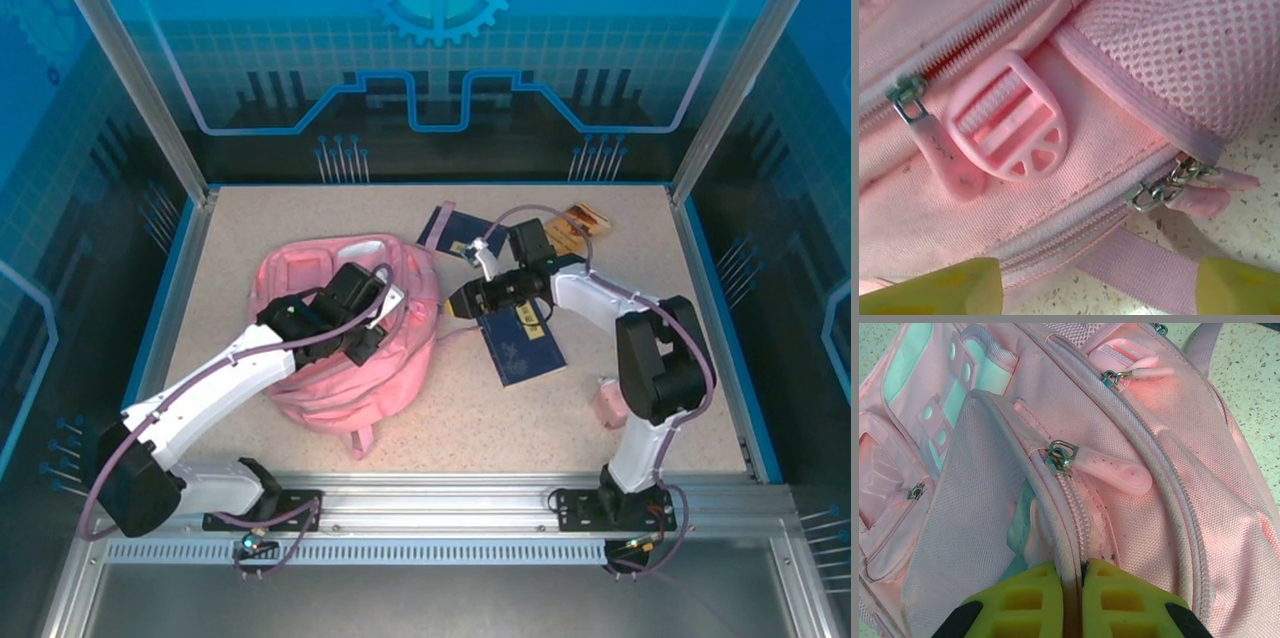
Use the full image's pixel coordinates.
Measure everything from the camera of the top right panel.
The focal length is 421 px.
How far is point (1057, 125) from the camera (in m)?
0.130
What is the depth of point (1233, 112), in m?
0.124
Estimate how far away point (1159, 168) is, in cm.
13.0
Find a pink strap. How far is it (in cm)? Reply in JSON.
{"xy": [1151, 273], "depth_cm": 19.9}
